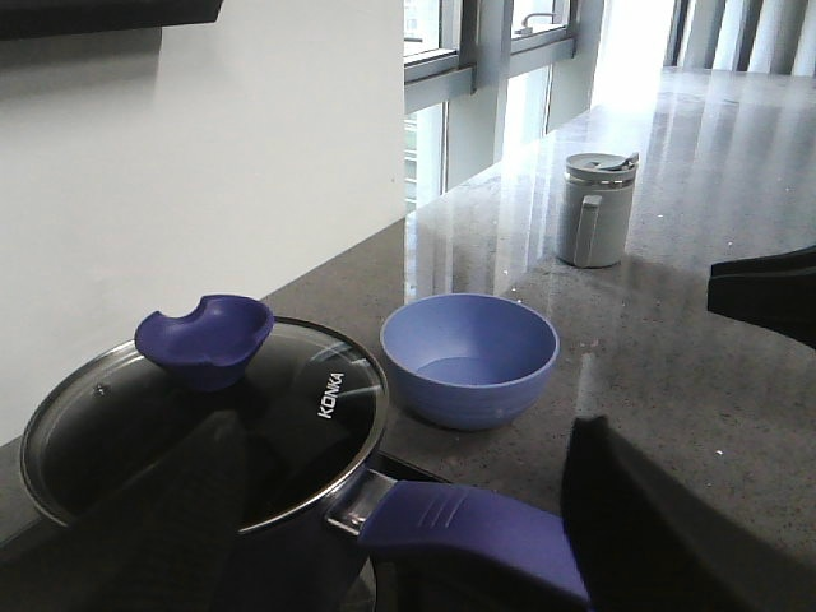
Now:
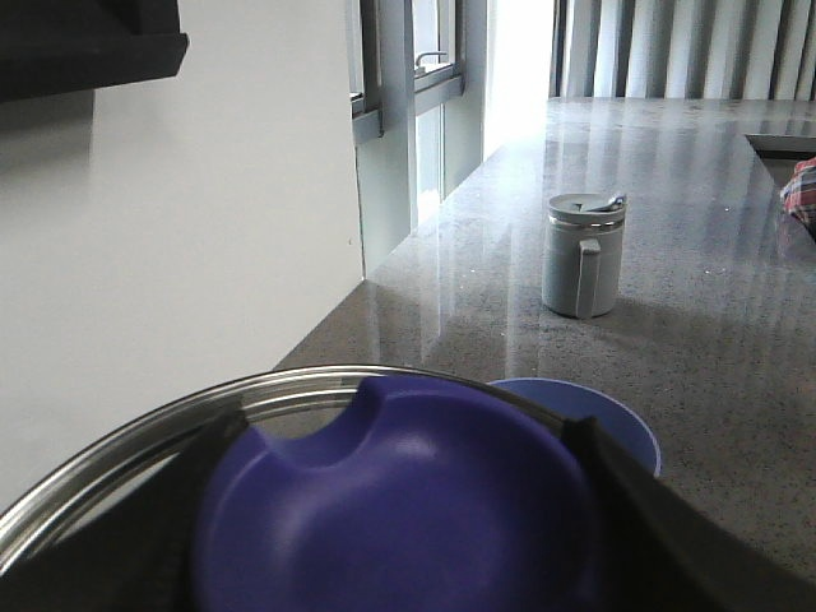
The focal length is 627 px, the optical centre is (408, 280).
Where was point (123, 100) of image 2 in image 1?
[185, 38]
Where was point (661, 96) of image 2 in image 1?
[787, 73]
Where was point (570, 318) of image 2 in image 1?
[571, 265]
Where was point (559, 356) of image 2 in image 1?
[546, 294]
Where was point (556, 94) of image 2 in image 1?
[672, 64]
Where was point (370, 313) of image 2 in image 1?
[402, 244]
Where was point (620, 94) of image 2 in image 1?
[742, 68]
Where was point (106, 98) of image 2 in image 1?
[170, 36]
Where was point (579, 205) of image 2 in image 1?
[596, 164]
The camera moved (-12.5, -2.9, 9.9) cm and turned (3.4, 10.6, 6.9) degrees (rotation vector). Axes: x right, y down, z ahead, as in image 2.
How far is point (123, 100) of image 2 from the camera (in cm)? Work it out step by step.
In image 1: (185, 38)
Lens distortion: small
Without the rotation = (185, 38) rotated by (-3.4, -10.6, -6.9) degrees = (22, 97)
Disparity in x = 22 − 123 = -101 px
Pixels from centre = 22 − 408 = -386 px
Depth = (focal length × move right − pixels from centre × move ahead) ÷ disparity = (627 × (-12.5) − (-386) × 9.9) ÷ (-101) = (-7837.5 − (-3821.4)) ÷ (-101) = -4016.1 ÷ (-101) = 39.8 cm
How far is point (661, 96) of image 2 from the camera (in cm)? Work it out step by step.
In image 1: (787, 73)
Lens distortion: small
Without the rotation = (787, 73) rotated by (-3.4, -10.6, -6.9) degrees = (616, 96)
Disparity in x = 616 − 661 = -45 px
Pixels from centre = 616 − 408 = 208 px
Depth = (focal length × move right − pixels from centre × move ahead) ÷ disparity = (627 × (-12.5) − 208 × 9.9) ÷ (-45) = (-7837.5 − 2059.2) ÷ (-45) = -9896.7 ÷ (-45) = 219.9 cm
